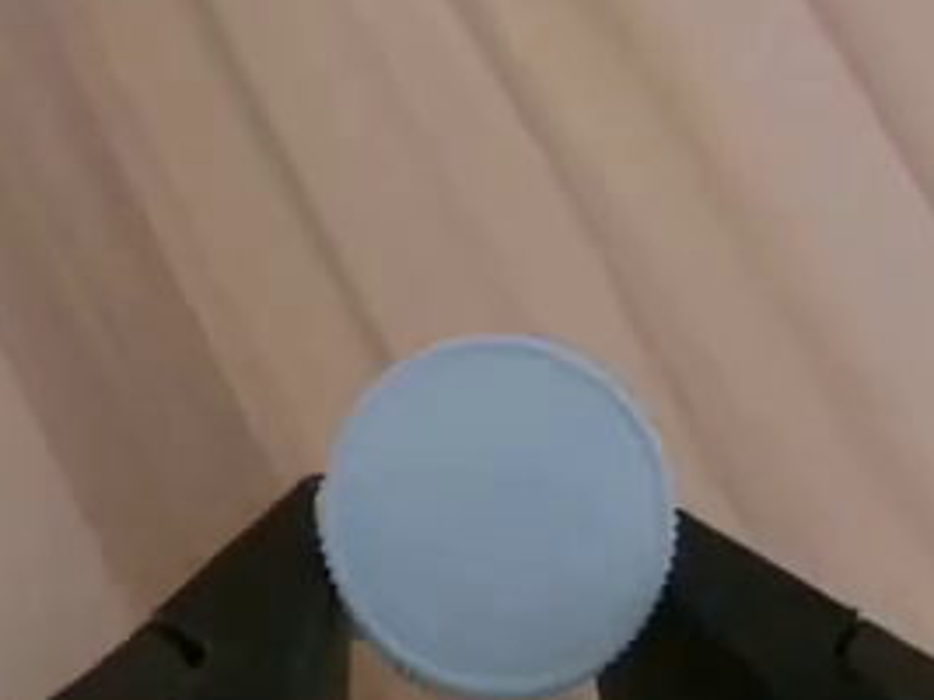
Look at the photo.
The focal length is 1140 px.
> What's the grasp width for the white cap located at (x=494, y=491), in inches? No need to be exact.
About 1 in
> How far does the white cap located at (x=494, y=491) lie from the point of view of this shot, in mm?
About 86 mm
